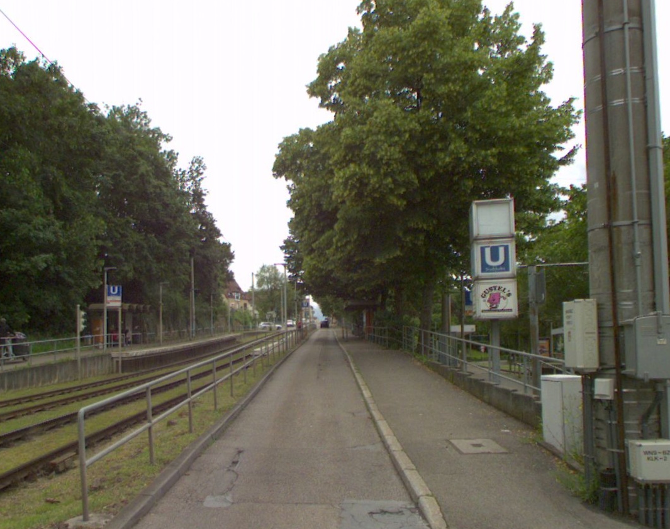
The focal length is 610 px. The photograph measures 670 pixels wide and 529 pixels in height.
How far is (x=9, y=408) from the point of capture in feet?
50.1

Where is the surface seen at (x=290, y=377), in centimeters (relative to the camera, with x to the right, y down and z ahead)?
(-133, 313, 1686)

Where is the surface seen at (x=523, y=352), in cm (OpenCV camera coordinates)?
(265, 130, 946)

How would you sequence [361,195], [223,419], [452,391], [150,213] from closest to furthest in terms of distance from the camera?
[223,419] < [452,391] < [361,195] < [150,213]

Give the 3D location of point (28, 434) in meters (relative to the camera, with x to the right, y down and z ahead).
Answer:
(-5.61, 3.04, 10.12)

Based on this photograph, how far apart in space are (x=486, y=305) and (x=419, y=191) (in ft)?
25.2

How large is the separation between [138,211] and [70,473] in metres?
34.4

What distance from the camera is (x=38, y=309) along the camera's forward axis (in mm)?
30353

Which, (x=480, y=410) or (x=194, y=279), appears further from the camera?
(x=194, y=279)

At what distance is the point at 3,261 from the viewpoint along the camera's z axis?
1183 inches

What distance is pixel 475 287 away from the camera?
12.6 meters

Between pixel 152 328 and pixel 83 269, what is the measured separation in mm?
12163

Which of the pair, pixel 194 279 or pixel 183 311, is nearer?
pixel 183 311

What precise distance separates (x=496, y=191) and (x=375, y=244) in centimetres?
396

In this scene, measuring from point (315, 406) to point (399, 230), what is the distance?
9490 mm

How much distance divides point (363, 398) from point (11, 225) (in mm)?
21578

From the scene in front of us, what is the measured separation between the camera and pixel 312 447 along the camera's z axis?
7.79 m

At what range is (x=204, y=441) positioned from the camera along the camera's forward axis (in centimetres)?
768

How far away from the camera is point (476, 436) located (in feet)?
26.1

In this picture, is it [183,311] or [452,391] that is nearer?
[452,391]

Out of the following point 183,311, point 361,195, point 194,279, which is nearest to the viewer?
point 361,195

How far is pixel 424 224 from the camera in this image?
20.3m

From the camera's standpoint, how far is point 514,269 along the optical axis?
13.1 meters
